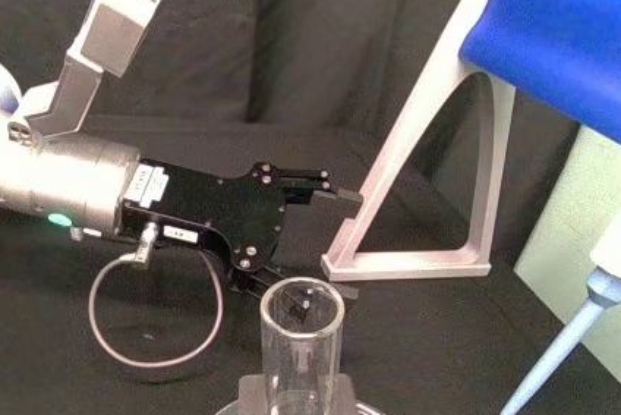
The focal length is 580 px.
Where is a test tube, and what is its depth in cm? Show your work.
Position in the image: (303, 308)
Edges: (267, 393), (333, 393)
Size in pixels = 333 - 267 = 66 px
Real size ≈ 1.5 cm
Distance from the camera = focal length * real size / size in pixels = 580 * 1.5 / 66 = 13.2 cm
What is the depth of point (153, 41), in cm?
75.0
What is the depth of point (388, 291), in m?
0.51
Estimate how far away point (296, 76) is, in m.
0.81
